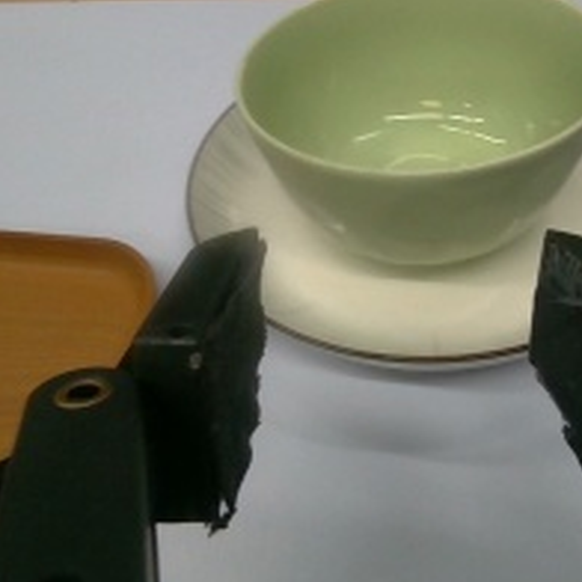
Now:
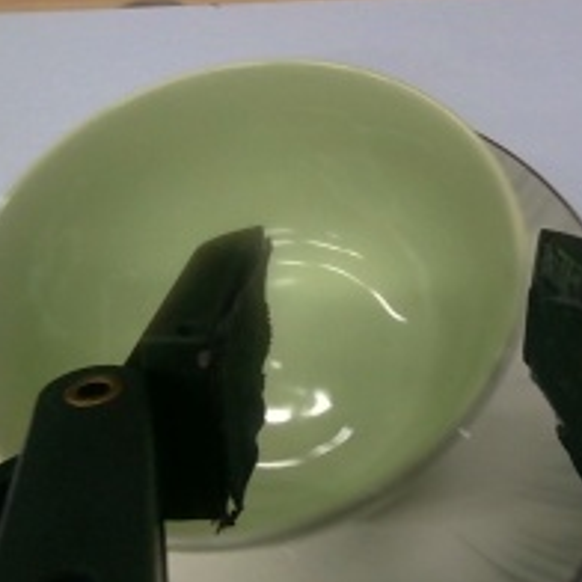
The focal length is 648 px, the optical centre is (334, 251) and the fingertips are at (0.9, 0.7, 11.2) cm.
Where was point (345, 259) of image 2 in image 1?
[475, 128]
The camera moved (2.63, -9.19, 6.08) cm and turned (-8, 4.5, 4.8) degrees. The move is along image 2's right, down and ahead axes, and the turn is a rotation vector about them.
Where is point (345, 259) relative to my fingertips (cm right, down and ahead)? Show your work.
In image 1: (475, 128)
Lens distortion: small
Corrected for the turn = (475, 128) rotated by (8, -4.5, -4.8) degrees = (412, 24)
Parallax in y = 24 - 259 = -235 px
Pixels from centre = 24 - 251 = -227 px
Depth = (focal length · move down - pixels from centre · move ahead) / parallax = (648 · (-9.19) - (-227) · 6.08) / (-235) = (-5955.12 - (-1380.16)) / (-235) = -4574.96 / (-235) = 19.5 cm
Right of the camera = (x - centre x) · depth / focal length = (345 - 334) · 19.5 / 648 = 0.3 cm
Down from the camera = (y - centre y) · depth / focal length = (259 - 251) · 19.5 / 648 = 0.2 cm
Offset = (right, down, depth) - fingertips = (0.3, 0.2, 19.5) - (0.9, 0.7, 11.2) = (-0.6, -0.5, 8.3) cm
If I closed now, would that point be between the fingertips? no
